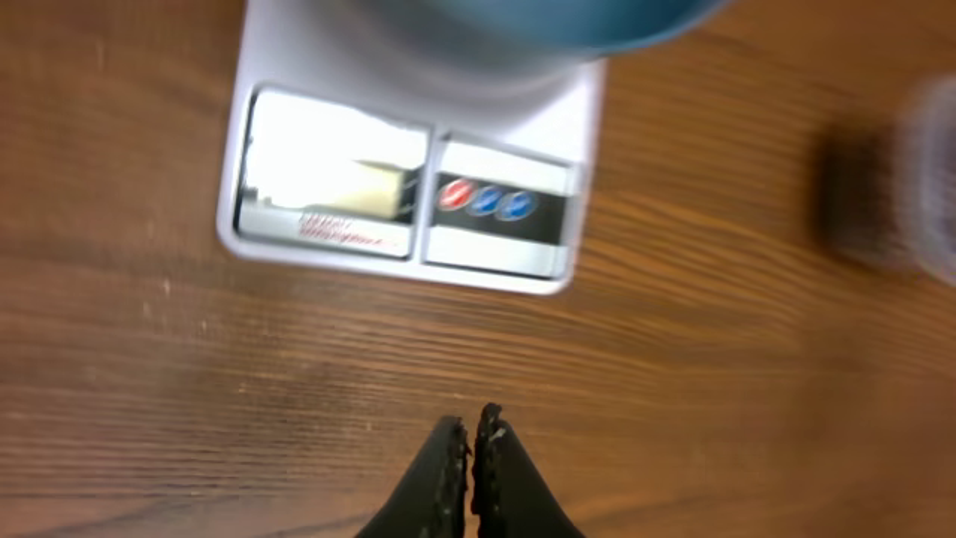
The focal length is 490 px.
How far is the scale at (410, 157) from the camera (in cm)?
20.7
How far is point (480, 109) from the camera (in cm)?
20.7
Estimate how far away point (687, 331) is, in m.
0.28
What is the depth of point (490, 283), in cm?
21.9
